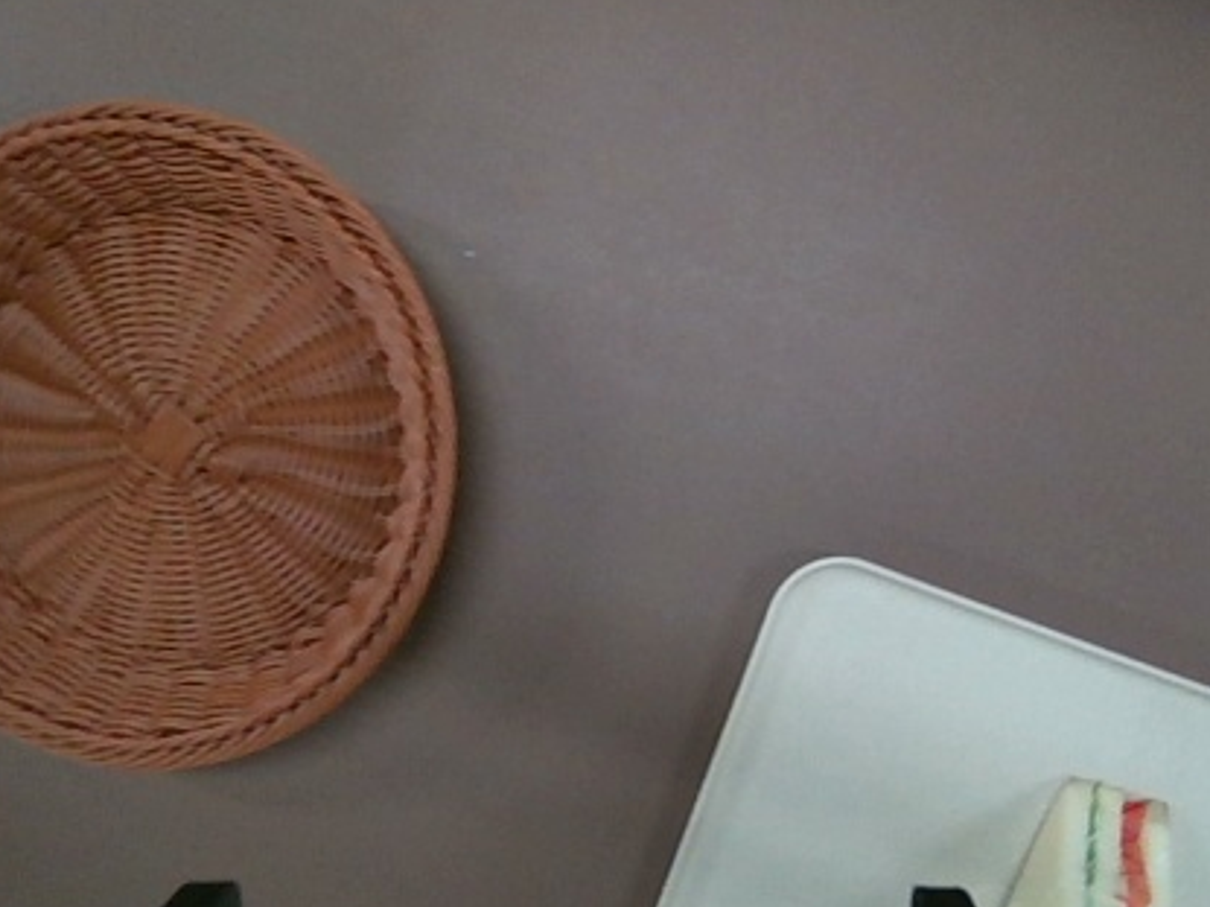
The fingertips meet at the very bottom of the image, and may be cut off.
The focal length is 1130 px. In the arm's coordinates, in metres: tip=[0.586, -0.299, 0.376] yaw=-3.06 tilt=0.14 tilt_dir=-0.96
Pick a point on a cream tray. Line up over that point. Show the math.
Cream tray: pixel (838, 785)
Where the gripper would land: (698, 613)
Offset right in the picture ≈ 0.065 m
Offset up in the picture ≈ -0.083 m
Picture right, in the arm's axes = (cos(yaw), sin(yaw)) = (cos(-3.06), sin(-3.06)) = (-0.997, -0.082)
Picture up, in the arm's axes = (-sin(yaw), cos(yaw)) = (0.082, -0.997)
Move = offset right · picture right + offset up · picture up = 0.065 · (-0.997, -0.082) + (-0.083) · (0.082, -0.997) = (-0.072, 0.077) m
New position = tip + move = (0.586, -0.299) + (-0.072, 0.077) = (0.514, -0.222) m
Length of the move = √((-0.072)² + 0.077²) = 0.105 m
Lined up already (within 0.02 m)? 0.105 ≥ 0.02, so no
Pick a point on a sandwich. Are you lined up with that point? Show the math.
Sandwich: pixel (1089, 893)
Where the gripper would land: (698, 613)
Offset right in the picture ≈ 0.174 m
Offset up in the picture ≈ -0.125 m
Picture right, in the arm's axes = (cos(yaw), sin(yaw)) = (cos(-3.06), sin(-3.06)) = (-0.997, -0.082)
Picture up, in the arm's axes = (-sin(yaw), cos(yaw)) = (0.082, -0.997)
Move = offset right · picture right + offset up · picture up = 0.174 · (-0.997, -0.082) + (-0.125) · (0.082, -0.997) = (-0.184, 0.110) m
New position = tip + move = (0.586, -0.299) + (-0.184, 0.110) = (0.402, -0.189) m
Length of the move = √((-0.184)² + 0.110²) = 0.214 m
Lined up (within 0.02 m)? 0.214 ≥ 0.02, so no
